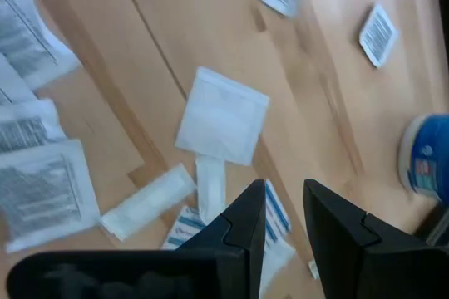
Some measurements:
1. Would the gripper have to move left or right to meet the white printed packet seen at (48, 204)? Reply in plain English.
Aligning the TCP with the white printed packet seen at (48, 204) requires a shift to the left.
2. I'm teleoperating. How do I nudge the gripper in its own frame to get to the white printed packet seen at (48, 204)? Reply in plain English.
In the tool frame, the offset from the fingertips to the white printed packet seen at (48, 204) is 13.0 cm left, 2.5 cm down and 3.3 cm forward.
